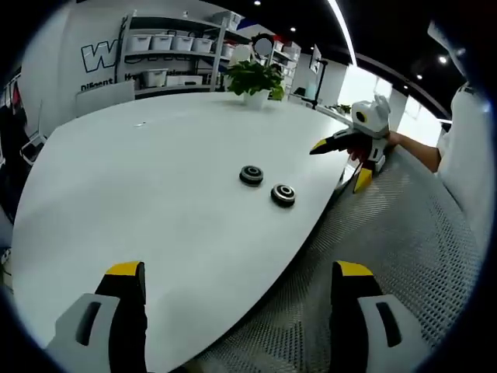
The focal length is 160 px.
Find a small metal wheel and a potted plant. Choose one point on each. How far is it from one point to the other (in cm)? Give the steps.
Small metal wheel: at (282, 193), depth: about 27.2 cm
Potted plant: at (256, 81), depth: about 75.7 cm
Gap across the image: about 59.7 cm
Depth gap = 75.7 - 27.2 = 48.5 cm
Straight-line distance = sqrt(gap across the image^2 + depth gap^2) = sqrt(59.7^2 + 48.5^2) = 76.9 cm
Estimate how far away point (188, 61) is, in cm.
210.8
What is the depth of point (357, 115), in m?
0.24
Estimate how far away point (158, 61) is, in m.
1.71
